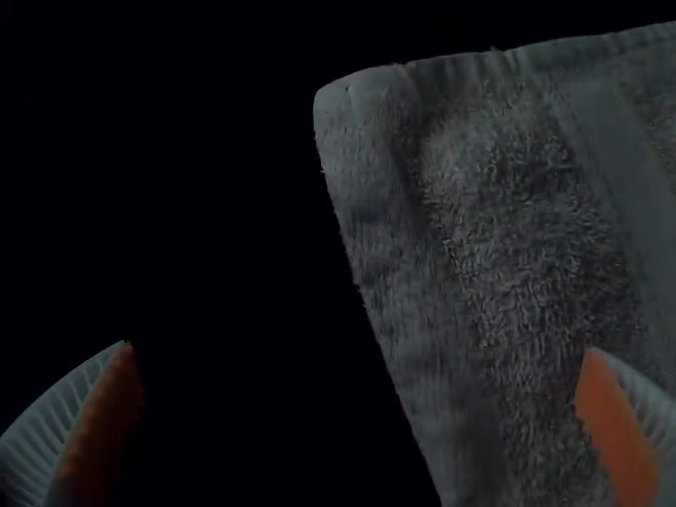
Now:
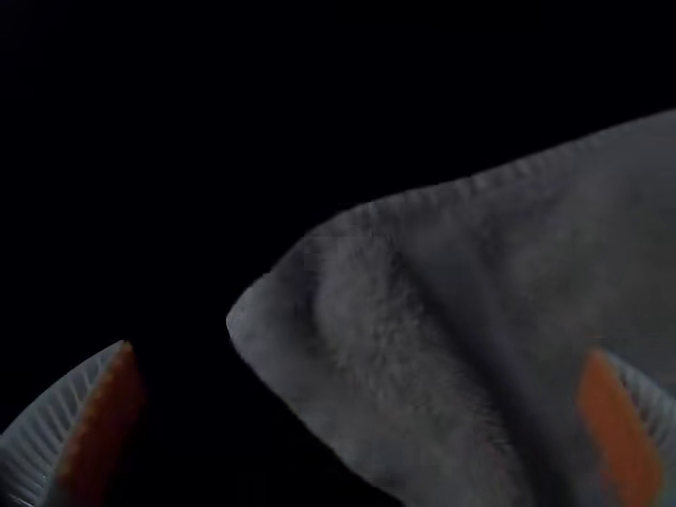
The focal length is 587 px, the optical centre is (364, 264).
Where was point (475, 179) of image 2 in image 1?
[623, 35]
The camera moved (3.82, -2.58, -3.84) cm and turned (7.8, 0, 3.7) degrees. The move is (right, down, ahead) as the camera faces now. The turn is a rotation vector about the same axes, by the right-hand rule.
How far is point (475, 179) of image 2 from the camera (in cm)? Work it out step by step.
Match in image 1: (623, 35)
Lens distortion: too large to triangulate
Depth by eye: about 19.9 cm
